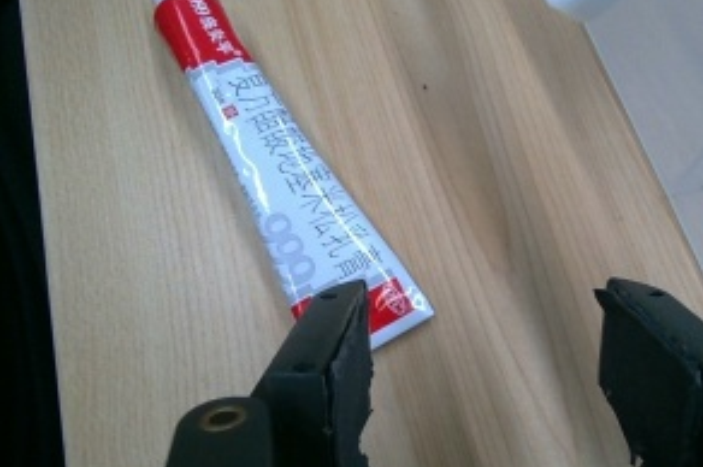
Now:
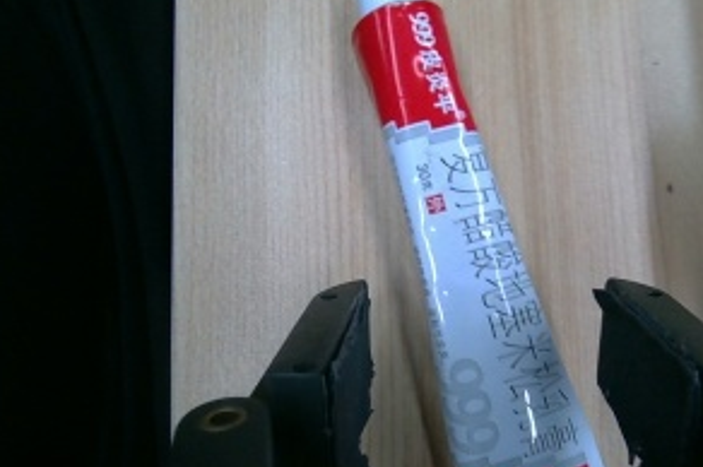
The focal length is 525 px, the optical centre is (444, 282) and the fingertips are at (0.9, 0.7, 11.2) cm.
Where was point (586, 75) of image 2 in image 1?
[346, 30]
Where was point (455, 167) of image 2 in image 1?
[240, 86]
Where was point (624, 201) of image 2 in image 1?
[392, 102]
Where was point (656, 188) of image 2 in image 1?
[414, 88]
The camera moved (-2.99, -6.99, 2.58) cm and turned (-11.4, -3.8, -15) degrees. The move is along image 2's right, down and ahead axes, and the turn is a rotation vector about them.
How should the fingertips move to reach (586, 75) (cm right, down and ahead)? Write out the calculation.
Same point in image 1: (346, 30)
Lens distortion: small
Corrected for the turn = (346, 30) rotated by (11.4, 3.8, 15) degrees = (462, -126)
Shift in y = -126 - 75 = -201 px
Pixels from centre = -126 - 282 = -408 px
Depth = (focal length · move down - pixels from centre · move ahead) / shift = (525 · (-6.99) - (-408) · 2.58) / (-201) = (-3669.75 - (-1052.64)) / (-201) = -2617.11 / (-201) = 13.0 cm
Right of the camera = (x - centre x) · depth / focal length = (586 - 444) · 13.0 / 525 = 3.5 cm
Down from the camera = (y - centre y) · depth / focal length = (75 - 282) · 13.0 / 525 = -5.1 cm
From the fingertips = (right, down, depth) - fingertips = (3.5, -5.1, 13.0) - (0.9, 0.7, 11.2) = (2.6, -5.8, 1.8) cm
Between the fingers? no
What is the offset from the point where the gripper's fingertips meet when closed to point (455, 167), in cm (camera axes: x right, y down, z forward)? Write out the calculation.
Same point in image 1: (240, 86)
Lens distortion: small
Corrected for the turn = (240, 86) rotated by (11.4, 3.8, 15) degrees = (335, -86)
Shift in y = -86 - 167 = -253 px
Pixels from centre = -86 - 282 = -368 px
Depth = (focal length · move down - pixels from centre · move ahead) / shift = (525 · (-6.99) - (-368) · 2.58) / (-253) = (-3669.75 - (-949.44)) / (-253) = -2720.31 / (-253) = 10.8 cm
Right of the camera = (x - centre x) · depth / focal length = (455 - 444) · 10.8 / 525 = 0.2 cm
Down from the camera = (y - centre y) · depth / focal length = (167 - 282) · 10.8 / 525 = -2.4 cm
From the fingertips = (right, down, depth) - fingertips = (0.2, -2.4, 10.8) - (0.9, 0.7, 11.2) = (-0.7, -3.1, -0.4) cm
Between the fingers? no
